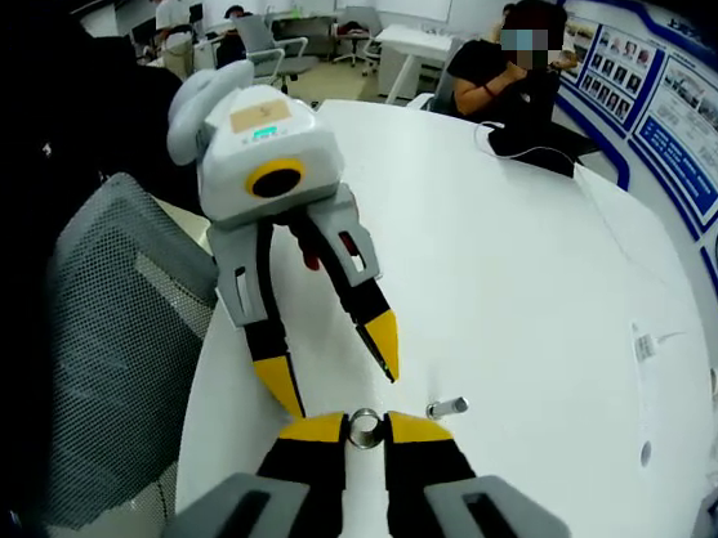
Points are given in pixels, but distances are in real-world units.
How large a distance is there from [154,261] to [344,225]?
188 mm

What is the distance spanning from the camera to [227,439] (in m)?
0.179

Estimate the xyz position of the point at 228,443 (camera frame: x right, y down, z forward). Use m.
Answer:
(-0.113, 0.146, 0.178)

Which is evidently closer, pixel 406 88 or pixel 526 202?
pixel 526 202

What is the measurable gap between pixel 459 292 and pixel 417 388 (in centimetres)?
11.2

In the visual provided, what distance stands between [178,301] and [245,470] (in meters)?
0.173

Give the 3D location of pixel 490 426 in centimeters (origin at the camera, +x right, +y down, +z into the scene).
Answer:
(12.0, 14.2, 19.6)

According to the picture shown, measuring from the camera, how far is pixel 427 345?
240 millimetres

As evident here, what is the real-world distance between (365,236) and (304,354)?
0.410ft

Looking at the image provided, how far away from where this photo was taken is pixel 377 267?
0.543 ft

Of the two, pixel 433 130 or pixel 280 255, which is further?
pixel 433 130

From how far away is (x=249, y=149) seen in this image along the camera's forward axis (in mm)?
98

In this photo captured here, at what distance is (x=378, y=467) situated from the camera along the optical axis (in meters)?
0.177

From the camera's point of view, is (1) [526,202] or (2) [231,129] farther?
(1) [526,202]

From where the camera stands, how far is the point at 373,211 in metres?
0.330

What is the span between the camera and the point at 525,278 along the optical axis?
29.0 centimetres

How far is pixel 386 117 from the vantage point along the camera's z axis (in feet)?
1.605
